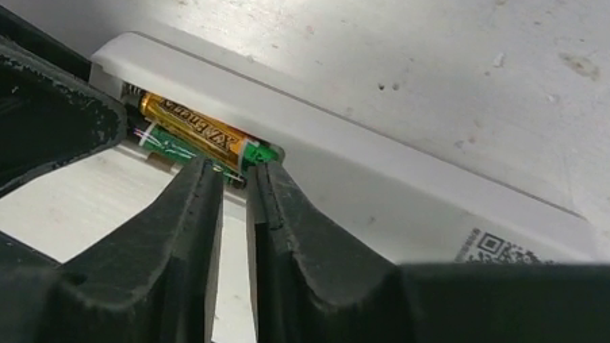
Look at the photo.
Hey, is the QR label at (486, 247) within 0.12 metres of your fingertips right now?
(A) No (B) Yes
(B)
